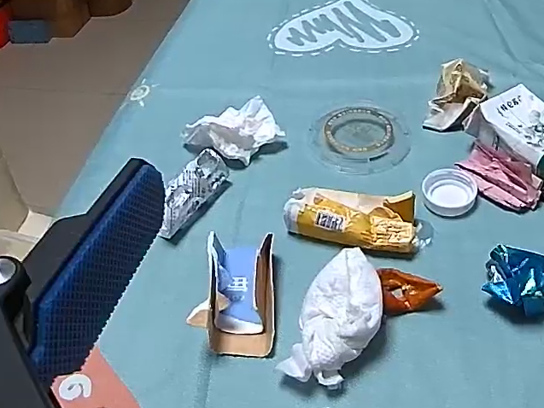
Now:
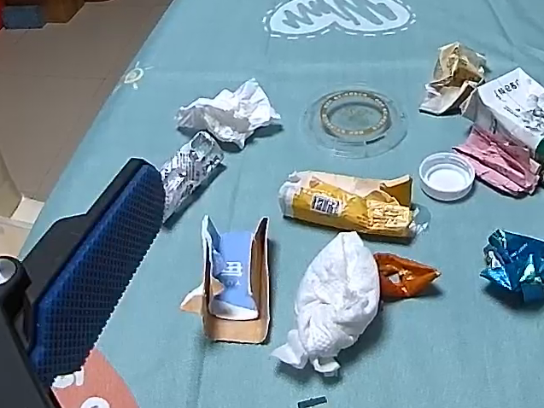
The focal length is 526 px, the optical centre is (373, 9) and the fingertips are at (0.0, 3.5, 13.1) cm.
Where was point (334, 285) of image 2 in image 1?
[337, 300]
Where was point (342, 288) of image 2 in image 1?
[345, 303]
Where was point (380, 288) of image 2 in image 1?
[383, 303]
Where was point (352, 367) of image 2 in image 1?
[356, 380]
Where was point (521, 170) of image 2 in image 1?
[523, 185]
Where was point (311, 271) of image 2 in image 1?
[315, 286]
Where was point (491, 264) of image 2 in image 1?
[493, 278]
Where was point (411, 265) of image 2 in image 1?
[413, 280]
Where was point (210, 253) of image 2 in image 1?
[216, 268]
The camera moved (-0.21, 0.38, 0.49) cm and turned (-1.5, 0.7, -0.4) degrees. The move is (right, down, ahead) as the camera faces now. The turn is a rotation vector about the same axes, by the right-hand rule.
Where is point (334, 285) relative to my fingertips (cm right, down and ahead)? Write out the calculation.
Match in image 1: (337, 300)
Lens distortion: too large to triangulate
Estimated depth ≈ 25.9 cm
Right of the camera ≈ -2.2 cm
Down from the camera ≈ 15.1 cm
From the fingertips = (right, down, depth) - fingertips = (-2.2, 15.1, 25.9) - (0.0, 3.5, 13.1) = (-2.2, 11.6, 12.8) cm
Between the fingers? no
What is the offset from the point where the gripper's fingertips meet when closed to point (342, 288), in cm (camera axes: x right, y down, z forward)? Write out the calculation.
Match in image 1: (345, 303)
Lens distortion: too large to triangulate
Estimated depth ≈ 25.6 cm
Right of the camera ≈ -1.7 cm
Down from the camera ≈ 15.2 cm
From the fingertips = (right, down, depth) - fingertips = (-1.7, 15.2, 25.6) - (0.0, 3.5, 13.1) = (-1.7, 11.7, 12.5) cm
Between the fingers? no
